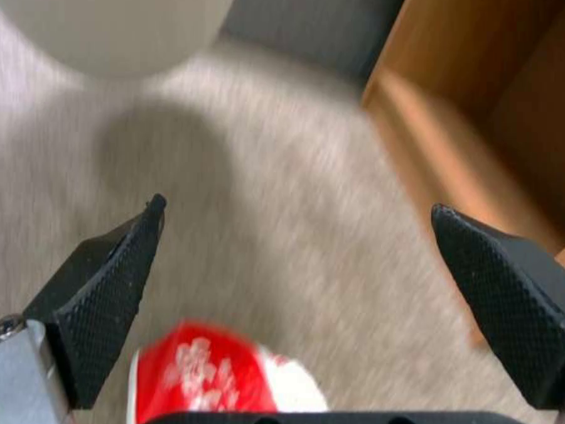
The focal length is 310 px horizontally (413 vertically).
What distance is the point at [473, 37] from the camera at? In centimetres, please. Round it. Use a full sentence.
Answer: Looking through the camera, the point at [473, 37] is about 56 cm away.
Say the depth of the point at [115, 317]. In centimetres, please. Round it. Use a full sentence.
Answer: The point at [115, 317] appears at a camera distance of 8 cm.
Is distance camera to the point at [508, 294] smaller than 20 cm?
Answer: yes
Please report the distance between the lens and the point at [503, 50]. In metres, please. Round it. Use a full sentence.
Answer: Relative to the camera, the point at [503, 50] sits at a depth of 0.59 m.
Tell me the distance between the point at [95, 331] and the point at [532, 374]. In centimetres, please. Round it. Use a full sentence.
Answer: From the point at [95, 331] to the point at [532, 374] it is 11 cm.
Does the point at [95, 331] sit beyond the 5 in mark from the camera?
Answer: no
